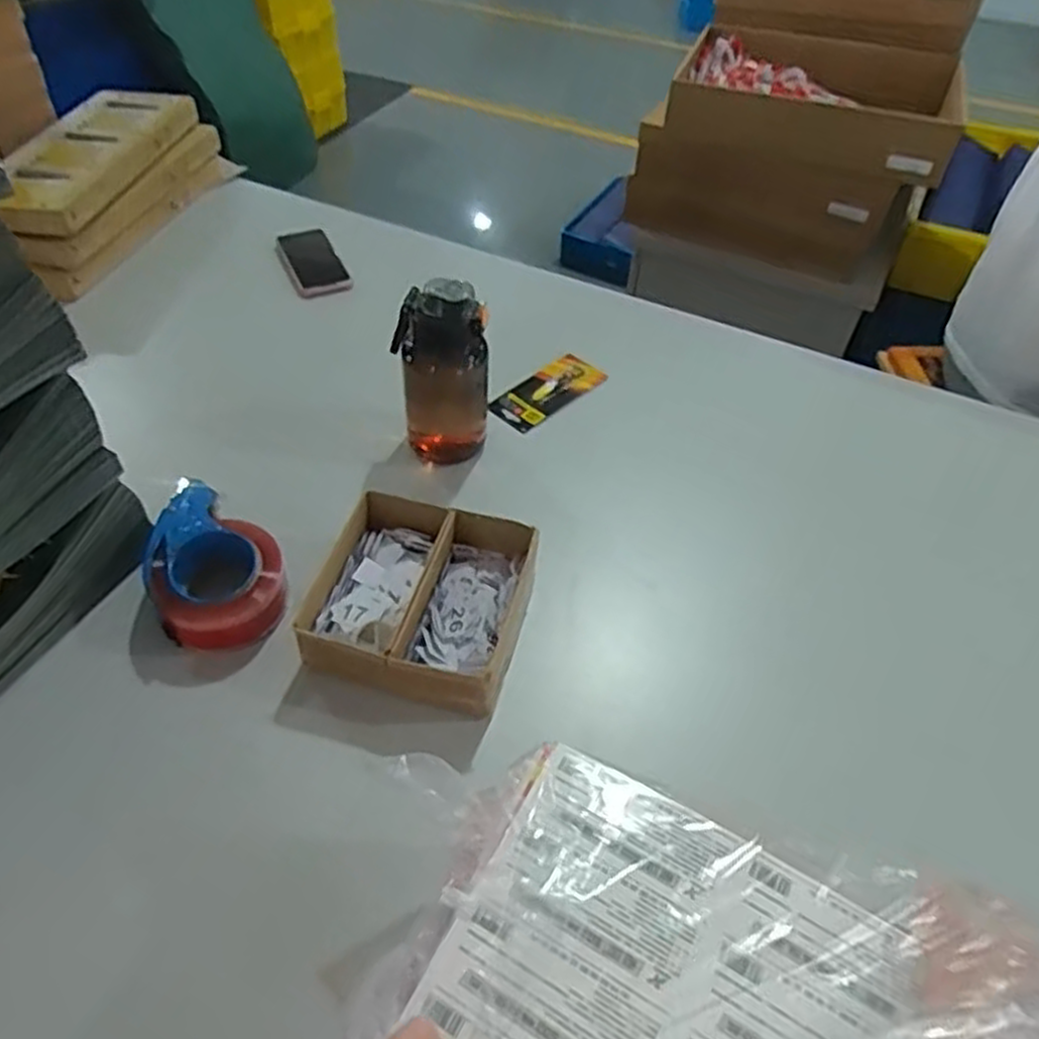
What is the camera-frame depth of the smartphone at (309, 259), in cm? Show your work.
Edges: (296, 231), (328, 294)
Actual size across the view ≈ 10.5 cm
Apparent size = √((328 - 296)² + (294 - 231)²) = 71 px
Focal length ≈ 780 px
Distance = focal length · actual size / apparent size = 780 · 10.5 / 71 = 115.4 cm
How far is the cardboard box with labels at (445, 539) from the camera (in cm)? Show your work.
Edges: (310, 586), (517, 644)
Actual size across the view ≈ 20.0 cm
Apparent size = √((517 - 310)² + (644 - 586)²) = 215 px
Distance = focal length · actual size / apparent size = 780 · 20.0 / 215 = 72.6 cm
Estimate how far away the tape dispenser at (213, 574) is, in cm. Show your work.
Edges: (199, 481), (201, 650)
Actual size across the view ≈ 16.4 cm
Apparent size = √((201 - 199)² + (650 - 481)²) = 169 px
Distance = focal length · actual size / apparent size = 780 · 16.4 / 169 = 75.7 cm
